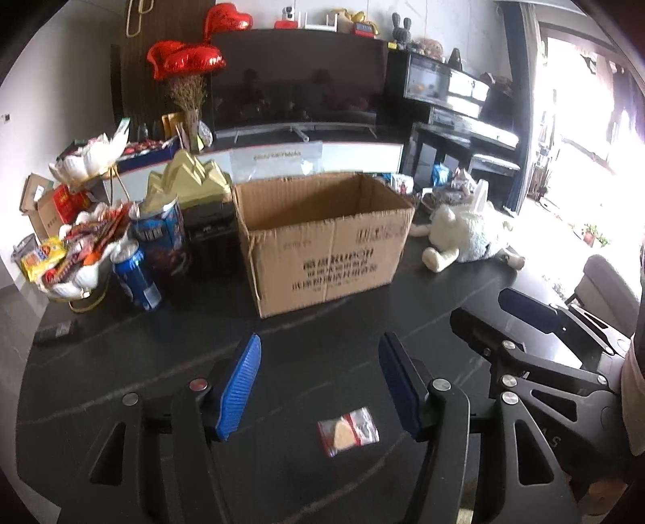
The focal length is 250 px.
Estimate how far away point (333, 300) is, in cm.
39.3
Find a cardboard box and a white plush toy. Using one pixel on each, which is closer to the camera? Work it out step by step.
Cardboard box: pixel (319, 239), depth ≈ 29.9 cm
White plush toy: pixel (471, 231), depth ≈ 43.2 cm
Depths: 29.9 < 43.2
Answer: cardboard box
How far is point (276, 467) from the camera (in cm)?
20.6
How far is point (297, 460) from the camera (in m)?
0.213
